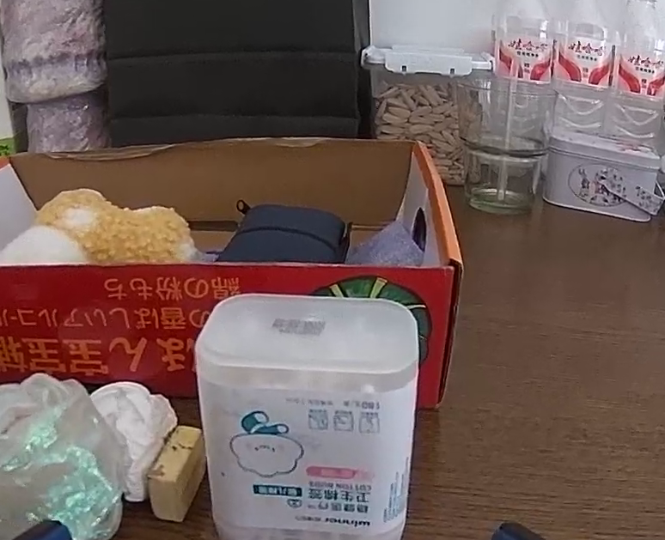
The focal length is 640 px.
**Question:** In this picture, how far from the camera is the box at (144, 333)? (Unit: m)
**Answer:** 0.270 meters

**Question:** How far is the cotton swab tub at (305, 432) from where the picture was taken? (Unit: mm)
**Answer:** 173 millimeters

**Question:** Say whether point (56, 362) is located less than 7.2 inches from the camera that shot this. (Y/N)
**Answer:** N

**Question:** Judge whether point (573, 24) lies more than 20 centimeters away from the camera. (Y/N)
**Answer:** Y

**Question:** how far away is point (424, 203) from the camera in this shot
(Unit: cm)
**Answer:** 38.3 centimeters

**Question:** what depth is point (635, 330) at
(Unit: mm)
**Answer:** 355 millimeters

